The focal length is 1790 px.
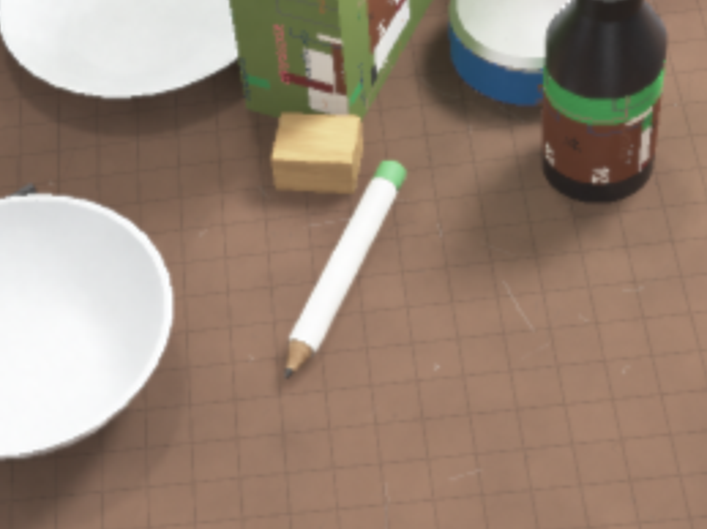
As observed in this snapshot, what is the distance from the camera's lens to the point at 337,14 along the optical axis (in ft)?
2.78

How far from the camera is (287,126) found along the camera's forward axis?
0.89 metres

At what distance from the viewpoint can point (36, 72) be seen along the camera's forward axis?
0.93 meters

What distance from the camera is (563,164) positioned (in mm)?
867

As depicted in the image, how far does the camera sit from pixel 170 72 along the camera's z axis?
943 millimetres

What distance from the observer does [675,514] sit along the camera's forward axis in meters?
0.78

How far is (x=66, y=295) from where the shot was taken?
0.86 metres
